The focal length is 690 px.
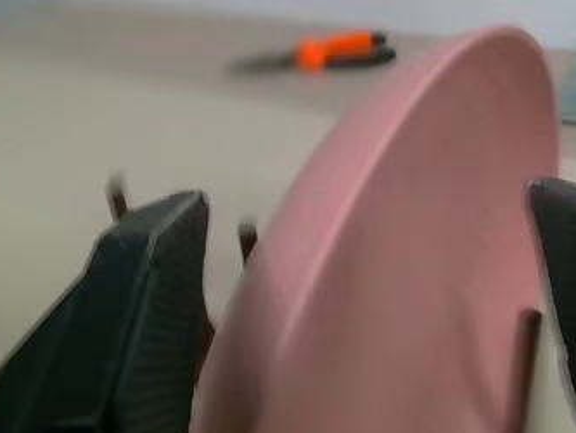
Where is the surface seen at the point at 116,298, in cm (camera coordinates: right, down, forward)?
(-1.7, 0.8, 7.0)

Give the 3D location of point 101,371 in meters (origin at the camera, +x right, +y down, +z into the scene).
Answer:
(-0.017, 0.014, 0.063)

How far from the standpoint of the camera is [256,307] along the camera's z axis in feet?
0.301

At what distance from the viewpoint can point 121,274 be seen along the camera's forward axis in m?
0.073

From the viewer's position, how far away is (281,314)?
8.9 cm

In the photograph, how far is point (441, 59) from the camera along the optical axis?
12.5 cm

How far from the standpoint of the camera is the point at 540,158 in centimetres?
19.2

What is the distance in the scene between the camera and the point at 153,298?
7.1 centimetres

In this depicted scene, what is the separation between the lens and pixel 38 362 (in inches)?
2.56

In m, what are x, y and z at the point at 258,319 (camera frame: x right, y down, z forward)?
(-0.004, 0.013, 0.090)

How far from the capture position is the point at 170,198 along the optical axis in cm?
9.2

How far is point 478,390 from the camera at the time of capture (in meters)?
0.205
